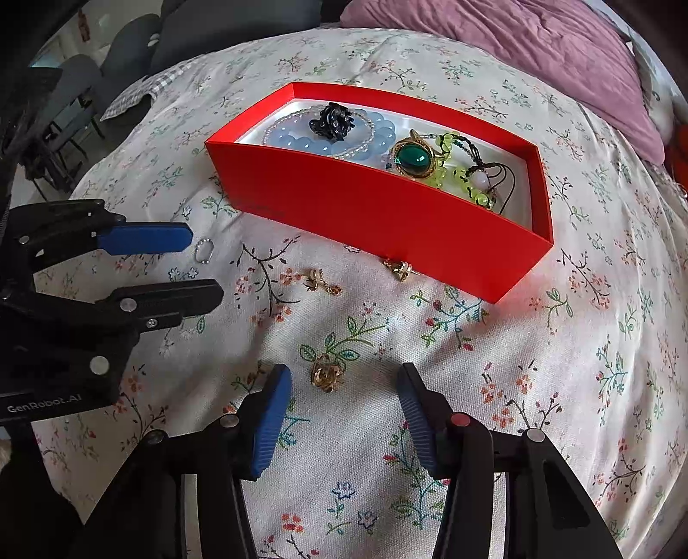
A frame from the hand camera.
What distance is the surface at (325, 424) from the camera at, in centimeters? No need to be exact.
11 centimeters.
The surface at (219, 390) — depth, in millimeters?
116 millimeters.
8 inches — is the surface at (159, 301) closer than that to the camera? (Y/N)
Y.
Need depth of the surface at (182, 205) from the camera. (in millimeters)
162 millimeters.
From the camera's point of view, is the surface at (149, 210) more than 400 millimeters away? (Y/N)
N.
